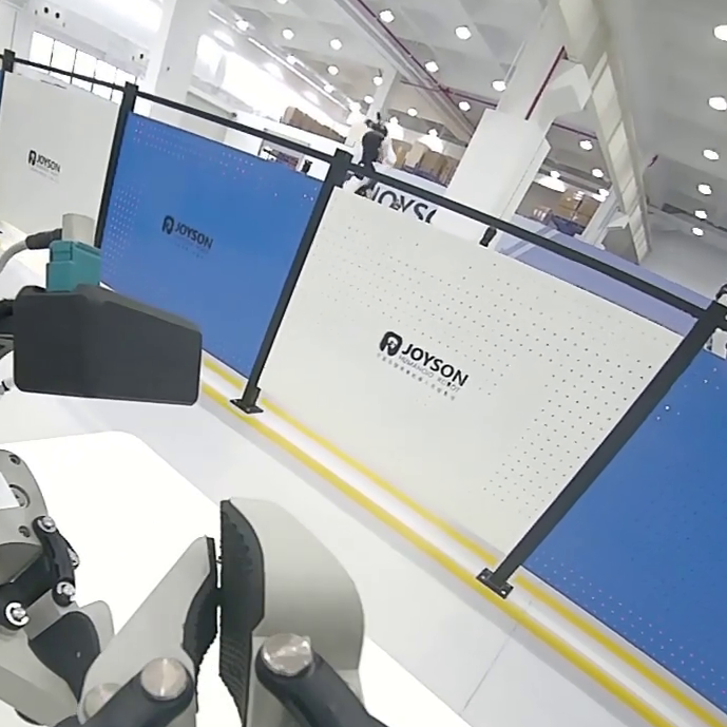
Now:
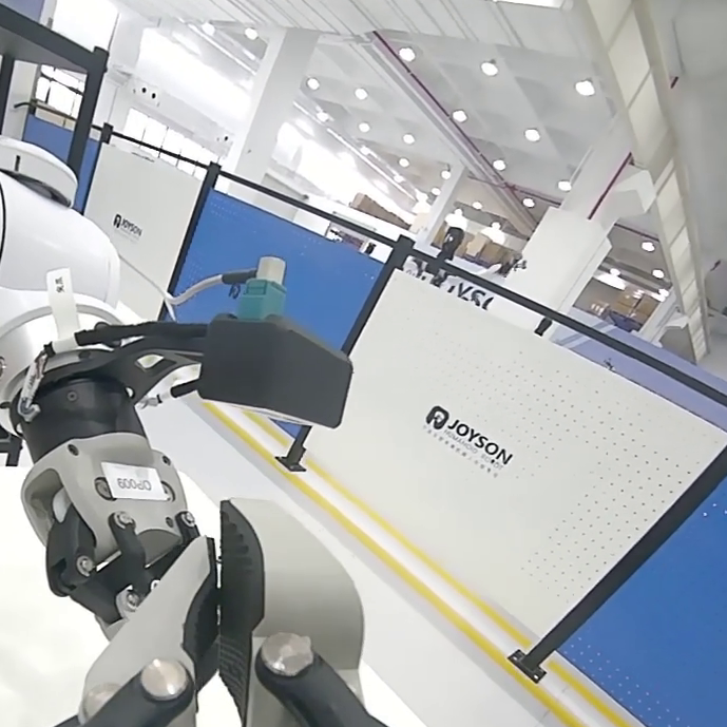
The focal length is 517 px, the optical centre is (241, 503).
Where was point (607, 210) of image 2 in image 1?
[543, 109]
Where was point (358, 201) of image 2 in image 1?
[289, 115]
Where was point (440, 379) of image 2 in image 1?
[390, 302]
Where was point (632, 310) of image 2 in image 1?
[574, 213]
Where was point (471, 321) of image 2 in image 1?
[416, 237]
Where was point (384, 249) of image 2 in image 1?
[321, 166]
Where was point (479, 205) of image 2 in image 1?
[414, 111]
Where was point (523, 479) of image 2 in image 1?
[480, 399]
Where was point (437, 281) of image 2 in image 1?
[378, 196]
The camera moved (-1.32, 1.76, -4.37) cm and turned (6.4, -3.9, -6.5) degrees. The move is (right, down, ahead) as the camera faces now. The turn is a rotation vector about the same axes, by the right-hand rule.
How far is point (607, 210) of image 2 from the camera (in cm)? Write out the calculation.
Same point in image 1: (543, 109)
Lens distortion: too large to triangulate
Estimated depth: about 470.4 cm
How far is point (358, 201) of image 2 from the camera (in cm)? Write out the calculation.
Same point in image 1: (289, 115)
Lens distortion: too large to triangulate
Estimated depth: about 573.3 cm
